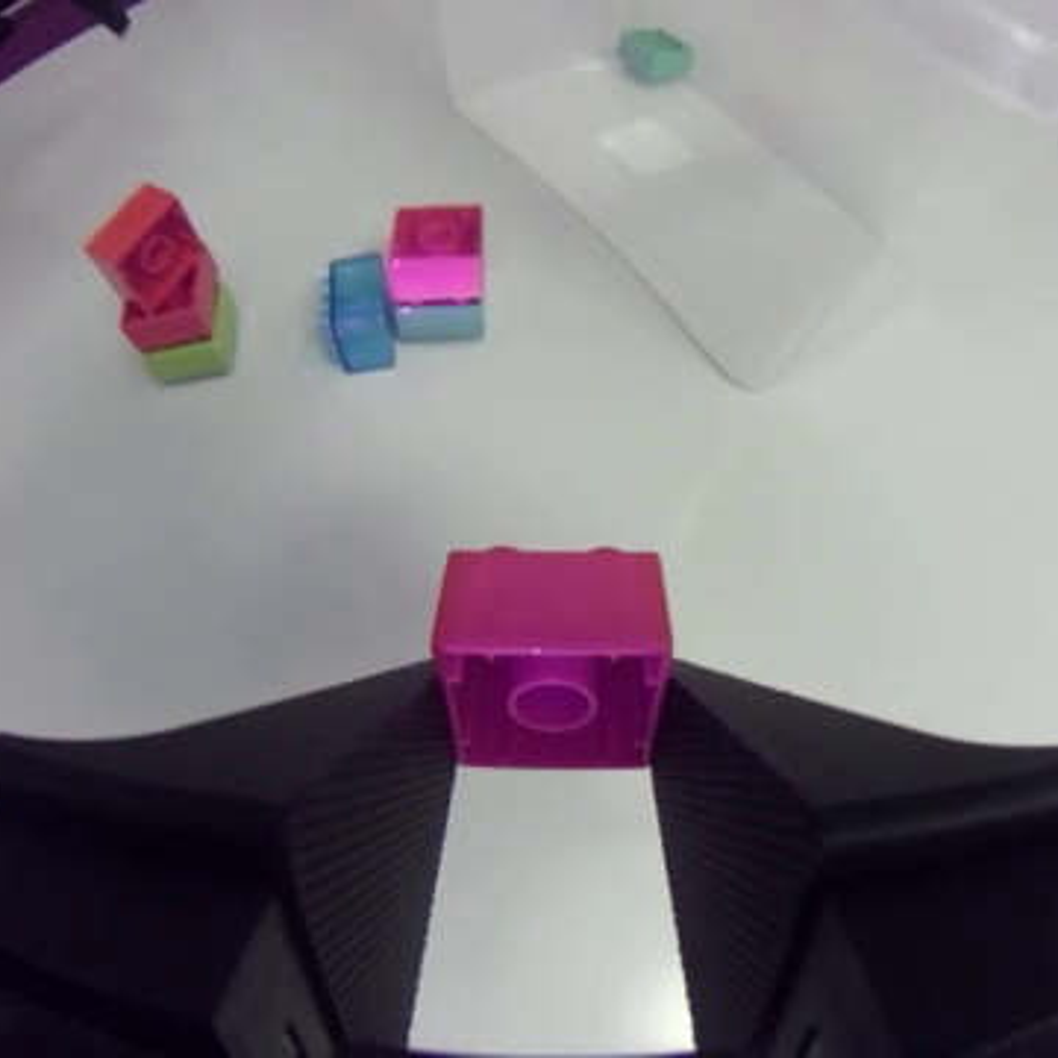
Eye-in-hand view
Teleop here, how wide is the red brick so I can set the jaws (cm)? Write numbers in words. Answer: three centimetres
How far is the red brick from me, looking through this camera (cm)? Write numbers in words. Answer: nine centimetres
